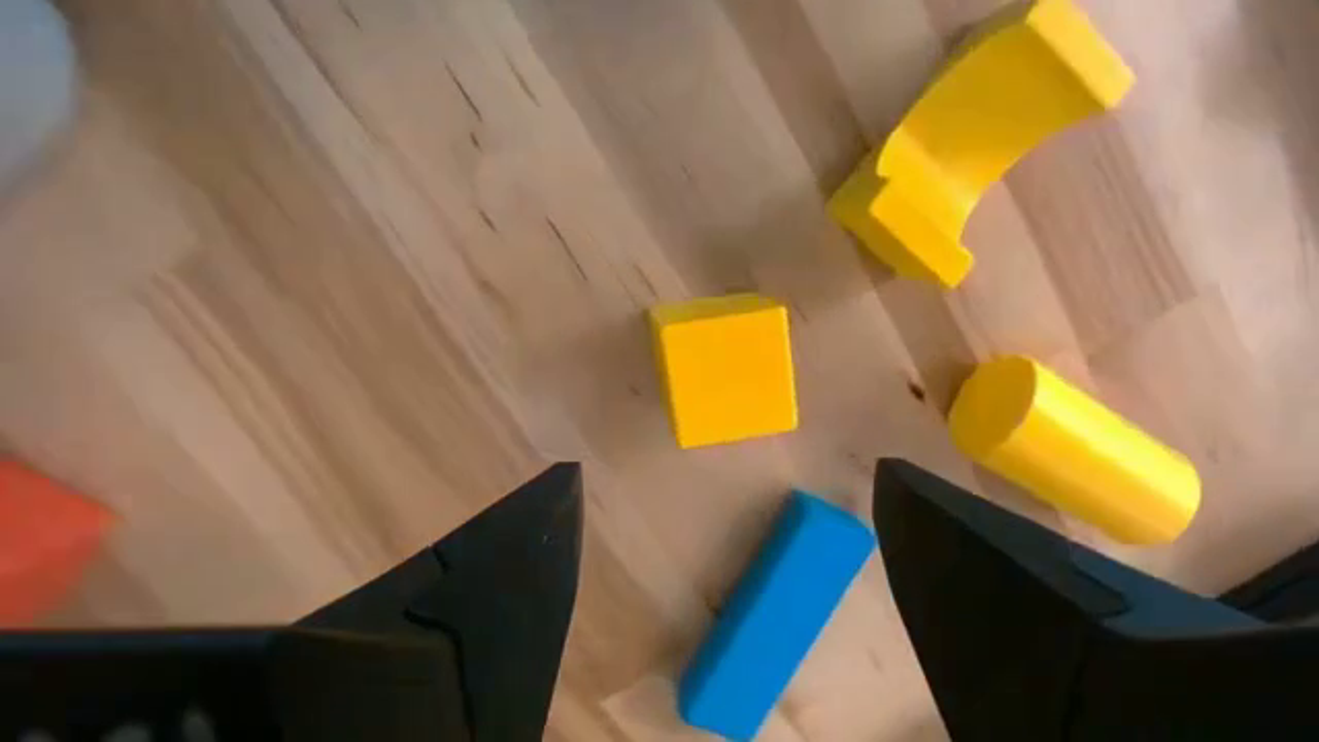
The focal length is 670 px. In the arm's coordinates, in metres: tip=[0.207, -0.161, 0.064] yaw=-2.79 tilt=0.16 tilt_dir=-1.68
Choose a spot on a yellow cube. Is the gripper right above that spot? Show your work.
Yellow cube: at (724, 369)
Going straight down, the gripper lands at: (701, 412)
Error right in the picture ≈ 0.006 m
Error up in the picture ≈ 0.010 m
Picture right, in the arm's axes = (cos(yaw), sin(yaw)) = (cos(-2.79), sin(-2.79)) = (-0.939, -0.344)
Picture up, in the arm's axes = (-sin(yaw), cos(yaw)) = (0.344, -0.939)
Move = error right × picture right + error up × picture up = 0.006 × (-0.939, -0.344) + 0.010 × (0.344, -0.939) = (-0.002, -0.011) m
New position = tip + move = (0.207, -0.161) + (-0.002, -0.011) = (0.205, -0.172) m
Distance to move = √((-0.002)² + (-0.011)²) = 0.011 m
Lined up (within 0.02 m)? 0.011 < 0.02, so yes
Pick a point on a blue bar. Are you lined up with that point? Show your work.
Blue bar: at (778, 611)
Going straight down, the gripper lands at: (701, 412)
Error right in the picture ≈ 0.026 m
Error up in the picture ≈ -0.066 m
Picture right, in the arm's axes = (cos(yaw), sin(yaw)) = (cos(-2.79), sin(-2.79)) = (-0.939, -0.344)
Picture up, in the arm's axes = (-sin(yaw), cos(yaw)) = (0.344, -0.939)
Move = error right × picture right + error up × picture up = 0.026 × (-0.939, -0.344) + (-0.066) × (0.344, -0.939) = (-0.047, 0.053) m
New position = tip + move = (0.207, -0.161) + (-0.047, 0.053) = (0.160, -0.108) m
Distance to move = √((-0.047)² + 0.053²) = 0.071 m
Lined up (within 0.02 m)? 0.071 ≥ 0.02, so no
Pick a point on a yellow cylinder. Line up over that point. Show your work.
Yellow cylinder: at (1072, 448)
Going straight down, the gripper lands at: (701, 412)
Error right in the picture ≈ 0.096 m
Error up in the picture ≈ -0.013 m
Picture right, in the arm's axes = (cos(yaw), sin(yaw)) = (cos(-2.79), sin(-2.79)) = (-0.939, -0.344)
Picture up, in the arm's axes = (-sin(yaw), cos(yaw)) = (0.344, -0.939)
Move = error right × picture right + error up × picture up = 0.096 × (-0.939, -0.344) + (-0.013) × (0.344, -0.939) = (-0.095, -0.021) m
New position = tip + move = (0.207, -0.161) + (-0.095, -0.021) = (0.112, -0.182) m
Distance to move = √((-0.095)² + (-0.021)²) = 0.097 m
Lined up before the move (within 0.02 m)? 0.097 ≥ 0.02, so no
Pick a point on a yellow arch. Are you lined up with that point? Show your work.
Yellow arch: at (979, 135)
Going straight down, the gripper lands at: (701, 412)
Error right in the picture ≈ 0.070 m
Error up in the picture ≈ 0.064 m
Picture right, in the arm's axes = (cos(yaw), sin(yaw)) = (cos(-2.79), sin(-2.79)) = (-0.939, -0.344)
Picture up, in the arm's axes = (-sin(yaw), cos(yaw)) = (0.344, -0.939)
Move = error right × picture right + error up × picture up = 0.070 × (-0.939, -0.344) + 0.064 × (0.344, -0.939) = (-0.044, -0.084) m
New position = tip + move = (0.207, -0.161) + (-0.044, -0.084) = (0.163, -0.245) m
Distance to move = √((-0.044)² + (-0.084)²) = 0.095 m
Lined up (within 0.02 m)? 0.095 ≥ 0.02, so no
